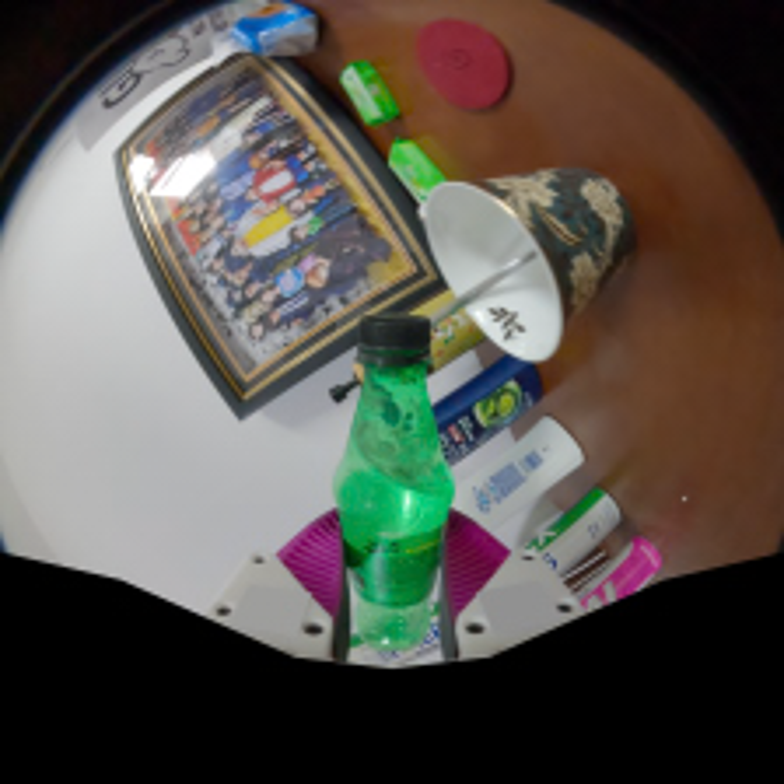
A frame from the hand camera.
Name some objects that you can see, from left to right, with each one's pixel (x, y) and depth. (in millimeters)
framed group photo: [264, 222], 323 mm
small green box: [411, 166], 237 mm
blue package: [505, 390], 320 mm
green and white tube: [561, 544], 278 mm

